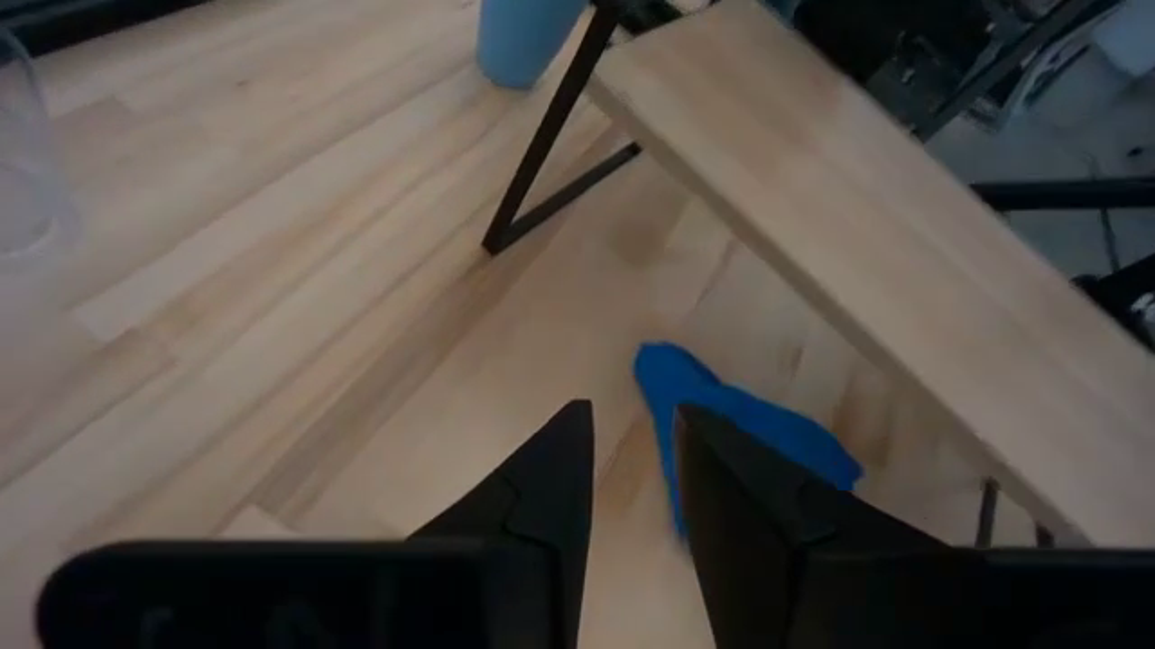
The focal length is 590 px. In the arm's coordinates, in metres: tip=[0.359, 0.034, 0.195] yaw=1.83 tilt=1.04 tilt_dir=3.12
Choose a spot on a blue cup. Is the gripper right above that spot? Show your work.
Blue cup: at (527, 26)
Where the gripper would land: (411, 616)
Gap right in the picture ≈ 0.003 m
Gap up in the picture ≈ 0.373 m
Picture right, in the arm's axes = (cos(yaw), sin(yaw)) = (cos(1.83), sin(1.83)) = (-0.256, 0.967)
Picture up, in the arm's axes = (-sin(yaw), cos(yaw)) = (-0.967, -0.256)
Move = gap right · picture right + gap up · picture up = 0.003 · (-0.256, 0.967) + 0.373 · (-0.967, -0.256) = (-0.361, -0.093) m
New position = tip + move = (0.359, 0.034) + (-0.361, -0.093) = (-0.002, -0.059) m
Distance to move = √((-0.361)² + (-0.093)²) = 0.373 m
Lined up (within 0.02 m)? 0.373 ≥ 0.02, so no
